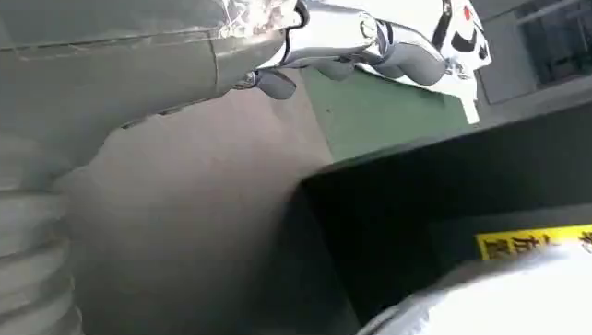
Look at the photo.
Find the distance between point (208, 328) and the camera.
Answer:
about 226 mm
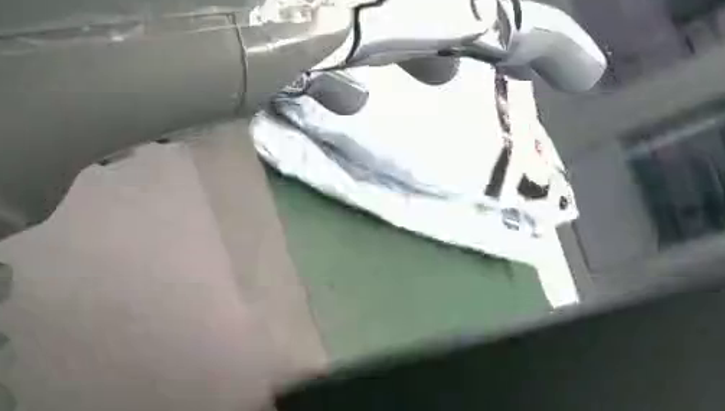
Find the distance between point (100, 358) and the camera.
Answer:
about 239 mm
